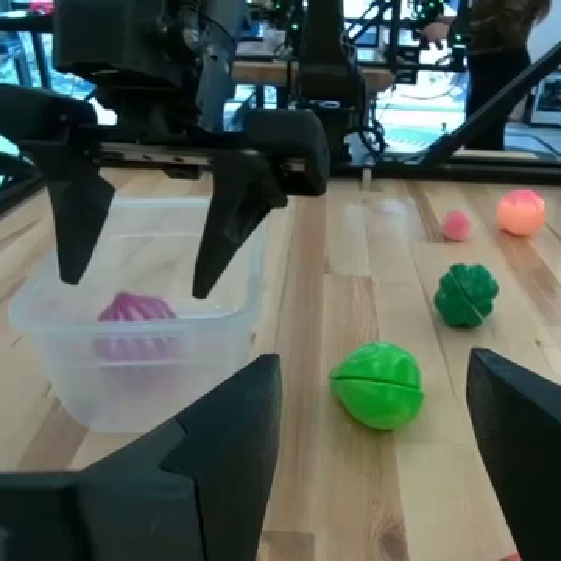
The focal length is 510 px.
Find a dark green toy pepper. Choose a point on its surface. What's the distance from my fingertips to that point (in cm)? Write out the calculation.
Where the fingertips would meet: at (371, 374), depth ≈ 11.0 cm
Dark green toy pepper: at (469, 289), depth ≈ 38.2 cm
Forward = object depth - fingertip depth = 38.2 - 11.0 = 27.2 cm
Right of the fingertips ≈ 10.0 cm
Down from the fingertips ≈ -1.7 cm
Total distance = √(forward² + right² + down²) = √(27.2² + 10.0² + (-1.7)²) = 29.0 cm
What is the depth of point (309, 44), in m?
0.624
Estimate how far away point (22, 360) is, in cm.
34.4
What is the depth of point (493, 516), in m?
0.255
